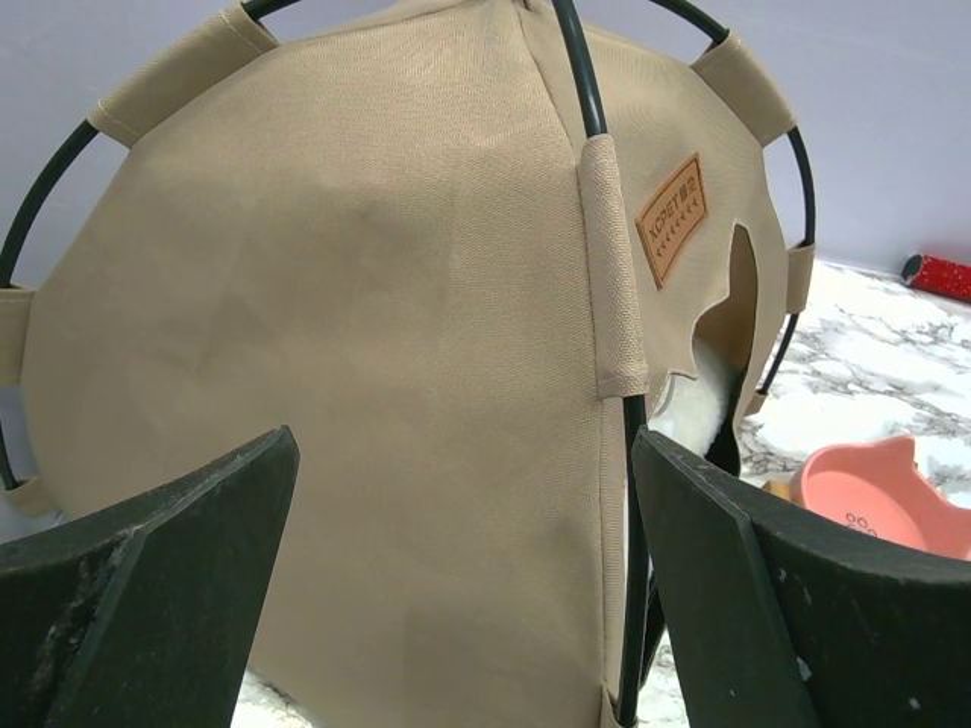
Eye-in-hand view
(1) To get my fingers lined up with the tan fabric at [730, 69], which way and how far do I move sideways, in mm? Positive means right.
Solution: 115
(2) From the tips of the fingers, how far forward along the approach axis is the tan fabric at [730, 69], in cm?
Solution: 19.3
